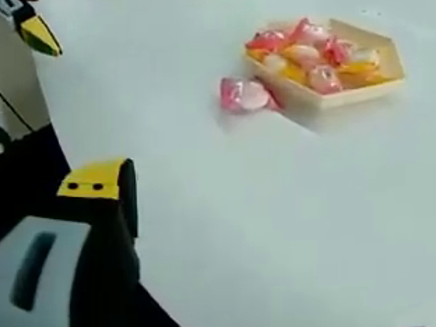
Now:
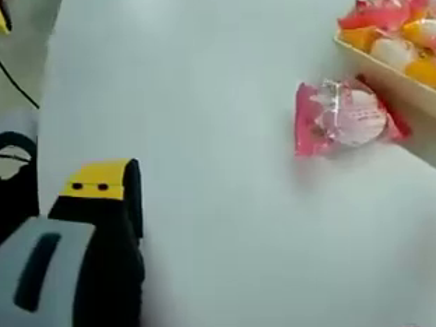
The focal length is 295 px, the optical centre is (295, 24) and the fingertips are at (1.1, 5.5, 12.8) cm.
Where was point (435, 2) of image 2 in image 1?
[306, 35]
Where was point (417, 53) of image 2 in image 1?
[289, 64]
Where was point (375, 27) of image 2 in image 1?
[265, 49]
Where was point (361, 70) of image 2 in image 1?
[256, 72]
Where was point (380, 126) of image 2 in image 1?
[265, 100]
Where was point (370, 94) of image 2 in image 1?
[260, 84]
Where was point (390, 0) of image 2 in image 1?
[275, 34]
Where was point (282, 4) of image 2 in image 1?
[207, 31]
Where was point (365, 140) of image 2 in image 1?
[257, 107]
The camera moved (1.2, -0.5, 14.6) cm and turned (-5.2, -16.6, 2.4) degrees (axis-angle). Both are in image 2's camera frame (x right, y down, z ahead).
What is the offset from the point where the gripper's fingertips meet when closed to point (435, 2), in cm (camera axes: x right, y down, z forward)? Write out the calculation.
In image 1: (306, 35)
Lens distortion: too large to triangulate
Depth: about 22.2 cm
Right of the camera: about 11.5 cm
Down from the camera: about -1.8 cm
From the fingertips = (right, down, depth) - fingertips = (11.5, -1.8, 22.2) - (1.1, 5.5, 12.8) = (10.4, -7.3, 9.4) cm
Between the fingers? no
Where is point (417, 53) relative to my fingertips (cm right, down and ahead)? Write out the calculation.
In image 1: (289, 64)
Lens distortion: too large to triangulate
Depth: about 17.0 cm
Right of the camera: about 7.5 cm
Down from the camera: about 1.8 cm
From the fingertips = (right, down, depth) - fingertips = (7.5, 1.8, 17.0) - (1.1, 5.5, 12.8) = (6.4, -3.7, 4.2) cm
Between the fingers? no
